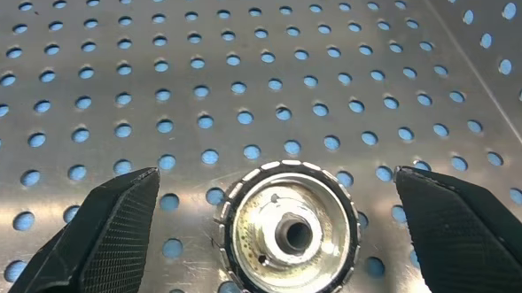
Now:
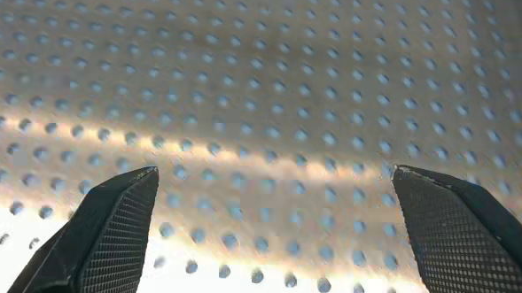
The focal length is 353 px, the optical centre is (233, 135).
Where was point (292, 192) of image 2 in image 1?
hidden
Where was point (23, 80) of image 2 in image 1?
out of view
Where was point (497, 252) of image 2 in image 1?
on the gripper
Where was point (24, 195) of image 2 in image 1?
out of view
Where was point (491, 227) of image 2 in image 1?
on the gripper
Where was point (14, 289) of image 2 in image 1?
on the gripper
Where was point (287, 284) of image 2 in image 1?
out of view
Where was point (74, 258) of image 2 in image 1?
on the gripper
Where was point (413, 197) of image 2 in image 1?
on the gripper
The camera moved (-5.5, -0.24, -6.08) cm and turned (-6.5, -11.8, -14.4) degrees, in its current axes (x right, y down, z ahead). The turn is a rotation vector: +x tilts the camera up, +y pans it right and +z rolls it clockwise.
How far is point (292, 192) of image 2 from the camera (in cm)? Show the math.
Same point in image 1: hidden, so can't triangulate
Depth by eye ≈ 19.9 cm
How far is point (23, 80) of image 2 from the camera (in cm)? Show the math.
Same point in image 1: out of view, so can't triangulate
Depth by eye ≈ 22.8 cm
